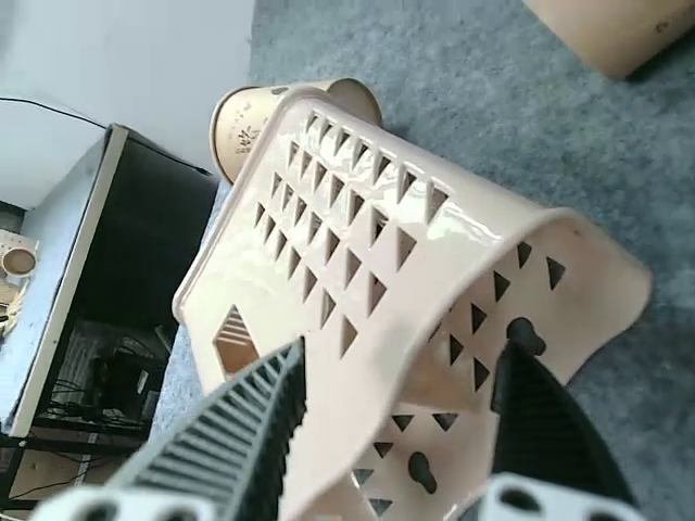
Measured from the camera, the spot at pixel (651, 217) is 150 mm away.
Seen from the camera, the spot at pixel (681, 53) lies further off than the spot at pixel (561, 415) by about 68 mm.
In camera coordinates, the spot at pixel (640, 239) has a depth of 152 mm.
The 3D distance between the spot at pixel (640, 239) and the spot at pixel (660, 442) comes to 59 mm.
